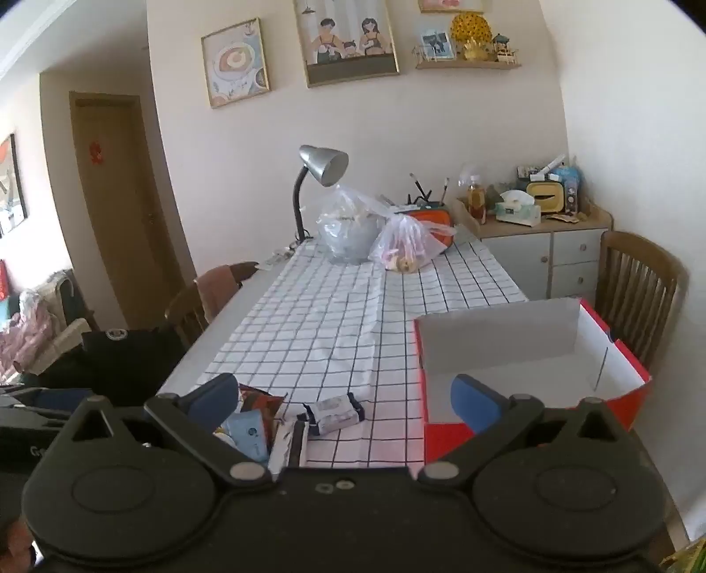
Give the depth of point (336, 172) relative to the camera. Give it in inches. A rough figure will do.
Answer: 43 in
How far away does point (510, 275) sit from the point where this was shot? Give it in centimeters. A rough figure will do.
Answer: 108 cm
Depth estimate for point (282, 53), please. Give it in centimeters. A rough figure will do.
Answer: 108 cm
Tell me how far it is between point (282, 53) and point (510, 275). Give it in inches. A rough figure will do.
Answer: 50 in
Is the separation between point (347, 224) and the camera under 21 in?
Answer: no
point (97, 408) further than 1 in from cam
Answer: yes
